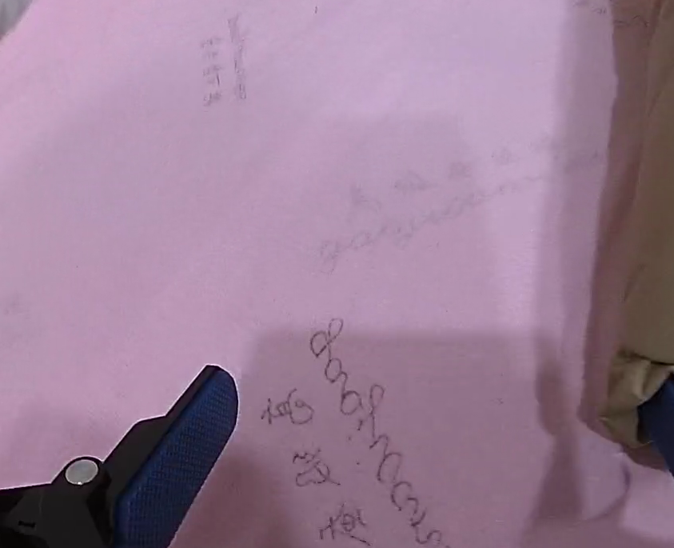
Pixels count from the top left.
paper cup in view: False.
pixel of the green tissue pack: Not found.
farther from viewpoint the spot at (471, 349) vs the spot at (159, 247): The spot at (159, 247).
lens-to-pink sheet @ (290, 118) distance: 0.205 meters.
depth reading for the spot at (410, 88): 0.203 meters.
